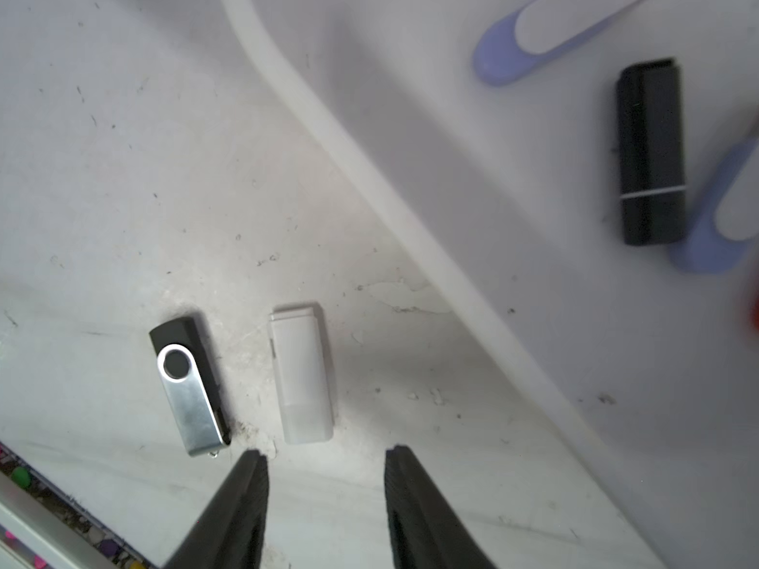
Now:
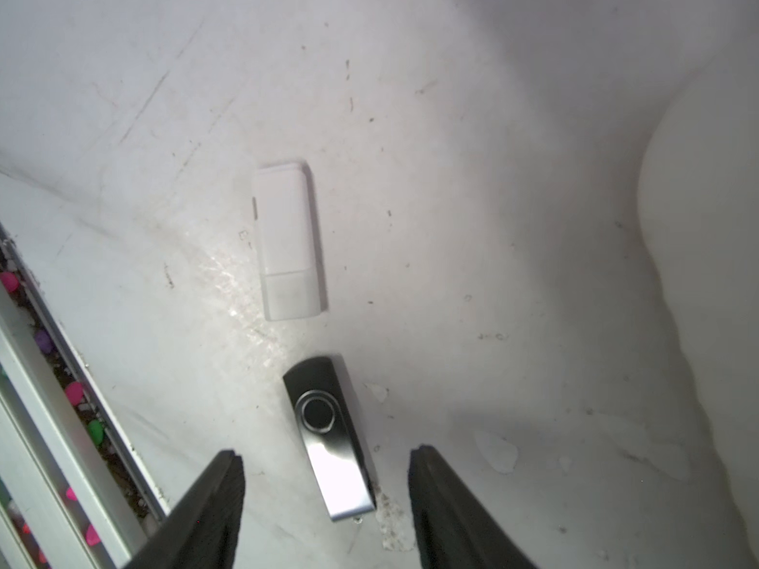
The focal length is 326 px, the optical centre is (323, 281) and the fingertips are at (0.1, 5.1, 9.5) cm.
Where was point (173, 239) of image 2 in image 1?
[2, 286]
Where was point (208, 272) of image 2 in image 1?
[40, 303]
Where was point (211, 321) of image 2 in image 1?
[57, 339]
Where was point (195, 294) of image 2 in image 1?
[38, 323]
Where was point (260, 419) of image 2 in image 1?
[124, 403]
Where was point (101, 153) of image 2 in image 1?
out of view
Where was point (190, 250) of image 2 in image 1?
[19, 290]
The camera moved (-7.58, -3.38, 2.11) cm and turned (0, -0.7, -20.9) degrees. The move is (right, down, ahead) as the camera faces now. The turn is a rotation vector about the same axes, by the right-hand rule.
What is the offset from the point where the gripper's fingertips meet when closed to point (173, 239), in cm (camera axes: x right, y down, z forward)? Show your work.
In image 1: (2, 286)
Lens distortion: small
Corrected for the turn = (2, 286) rotated by (0, 0.7, 20.9) degrees = (29, 173)
Shift in x = 29 - 173 = -144 px
Pixels from centre = 29 - 323 = -294 px
Depth = (focal length · move right - pixels from centre · move ahead) / shift = (326 · (-7.58) - (-294) · 2.11) / (-144) = (-2471.08 - (-620.34)) / (-144) = -1850.74 / (-144) = 12.9 cm
Right of the camera ≈ -5.9 cm
Down from the camera ≈ -1.5 cm
Offset = (right, down, depth) - fingertips = (-5.9, -1.5, 12.9) - (0.1, 5.1, 9.5) = (-6.0, -6.6, 3.4) cm
If I closed now, would that point be between the fingertips? no
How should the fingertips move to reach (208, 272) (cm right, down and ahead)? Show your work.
In image 1: (40, 303)
Lens distortion: small
Corrected for the turn = (40, 303) rotated by (0, 0.7, 20.9) degrees = (57, 202)
Shift in x = 57 - 208 = -151 px
Pixels from centre = 57 - 323 = -266 px
Depth = (focal length · move right - pixels from centre · move ahead) / shift = (326 · (-7.58) - (-266) · 2.11) / (-151) = (-2471.08 - (-561.26)) / (-151) = -1909.82 / (-151) = 12.6 cm
Right of the camera = (x - centre x) · depth / focal length = (208 - 323) · 12.6 / 326 = -4.4 cm
Down from the camera = (y - centre y) · depth / focal length = (272 - 281) · 12.6 / 326 = -0.3 cm
Offset = (right, down, depth) - fingertips = (-4.4, -0.3, 12.6) - (0.1, 5.1, 9.5) = (-4.5, -5.4, 3.1) cm
If I closed now, would that point be between the fingertips? no
